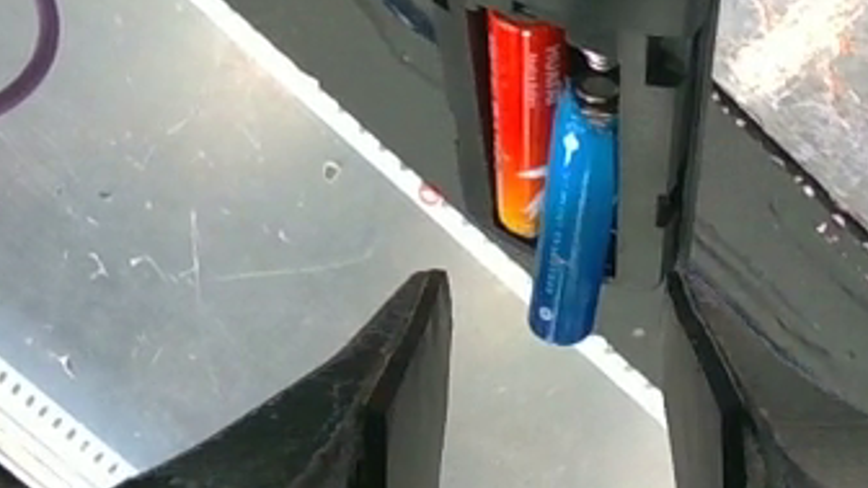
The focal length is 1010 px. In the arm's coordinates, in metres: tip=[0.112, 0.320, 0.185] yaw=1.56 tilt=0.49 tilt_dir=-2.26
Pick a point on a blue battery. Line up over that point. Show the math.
Blue battery: at (579, 200)
Where the gripper would land: (551, 285)
Offset right in the picture ≈ 0.005 m
Offset up in the picture ≈ 0.018 m
Picture right, in the arm's axes = (cos(yaw), sin(yaw)) = (cos(1.56), sin(1.56)) = (0.011, 1.000)
Picture up, in the arm's axes = (-sin(yaw), cos(yaw)) = (-1.000, 0.011)
Move = offset right · picture right + offset up · picture up = 0.005 · (0.011, 1.000) + 0.018 · (-1.000, 0.011) = (-0.018, 0.005) m
Goal = tip + move = (0.112, 0.320) + (-0.018, 0.005) = (0.094, 0.325) m
Distance to move = √((-0.018)² + 0.005²) = 0.019 m
Lined up already (within 0.02 m)? 0.019 < 0.02, so yes
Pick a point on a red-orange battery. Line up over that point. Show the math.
Red-orange battery: at (528, 50)
Where the gripper would land: (551, 285)
Offset right in the picture ≈ -0.002 m
Offset up in the picture ≈ 0.039 m
Picture right, in the arm's axes = (cos(yaw), sin(yaw)) = (cos(1.56), sin(1.56)) = (0.011, 1.000)
Picture up, in the arm's axes = (-sin(yaw), cos(yaw)) = (-1.000, 0.011)
Move = offset right · picture right + offset up · picture up = -0.002 · (0.011, 1.000) + 0.039 · (-1.000, 0.011) = (-0.039, -0.002) m
Goal = tip + move = (0.112, 0.320) + (-0.039, -0.002) = (0.073, 0.318) m
Distance to move = √((-0.039)² + (-0.002)²) = 0.039 m
Lined up already (within 0.02 m)? 0.039 ≥ 0.02, so no
